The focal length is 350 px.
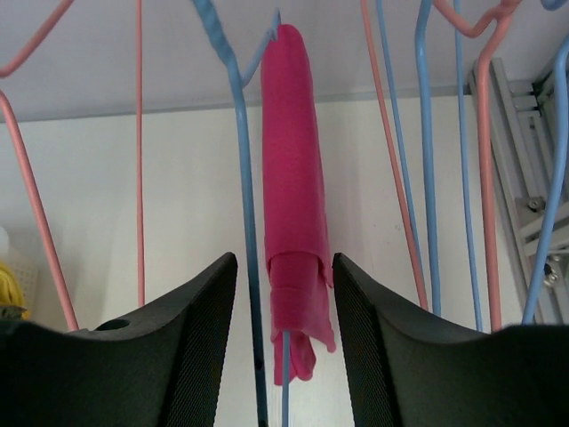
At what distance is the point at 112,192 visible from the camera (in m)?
0.600

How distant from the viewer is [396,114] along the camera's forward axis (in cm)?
57.5

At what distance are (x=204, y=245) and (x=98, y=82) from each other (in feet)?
1.103

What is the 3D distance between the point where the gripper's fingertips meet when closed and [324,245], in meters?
0.093

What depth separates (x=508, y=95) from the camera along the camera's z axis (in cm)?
51.7

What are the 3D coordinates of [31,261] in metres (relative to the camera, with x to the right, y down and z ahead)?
(-0.423, 0.075, 0.565)

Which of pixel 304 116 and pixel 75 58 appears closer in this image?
pixel 304 116

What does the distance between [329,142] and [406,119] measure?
133 mm

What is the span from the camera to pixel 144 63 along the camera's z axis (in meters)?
0.546

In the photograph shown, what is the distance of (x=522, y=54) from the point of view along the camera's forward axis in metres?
0.525

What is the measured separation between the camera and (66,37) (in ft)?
1.639

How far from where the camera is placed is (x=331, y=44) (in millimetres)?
513

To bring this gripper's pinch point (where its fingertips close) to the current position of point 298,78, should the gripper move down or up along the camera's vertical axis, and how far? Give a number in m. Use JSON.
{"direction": "up", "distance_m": 0.129}

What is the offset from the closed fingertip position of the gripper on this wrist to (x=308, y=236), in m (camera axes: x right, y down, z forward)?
(0.014, -0.004, 0.077)

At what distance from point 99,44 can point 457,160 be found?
57.0cm

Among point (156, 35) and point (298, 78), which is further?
point (156, 35)

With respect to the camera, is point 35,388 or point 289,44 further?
point 289,44

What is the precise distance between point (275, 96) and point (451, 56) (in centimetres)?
39.4

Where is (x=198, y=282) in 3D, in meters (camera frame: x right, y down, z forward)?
(-0.027, 0.020, 0.106)

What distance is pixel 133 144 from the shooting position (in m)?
0.627

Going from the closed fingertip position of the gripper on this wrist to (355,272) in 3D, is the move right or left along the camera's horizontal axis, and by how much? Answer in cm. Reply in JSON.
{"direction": "right", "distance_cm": 2.4}

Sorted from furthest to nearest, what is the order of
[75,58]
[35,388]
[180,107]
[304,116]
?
[180,107] > [75,58] > [304,116] > [35,388]

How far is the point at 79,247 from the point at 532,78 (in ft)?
2.628

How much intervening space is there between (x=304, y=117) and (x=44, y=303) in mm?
534

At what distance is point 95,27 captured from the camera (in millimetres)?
481

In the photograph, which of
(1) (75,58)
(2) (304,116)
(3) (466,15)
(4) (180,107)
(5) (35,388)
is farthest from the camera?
(4) (180,107)

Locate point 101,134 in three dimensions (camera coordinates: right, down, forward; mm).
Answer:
(-348, -151, 644)
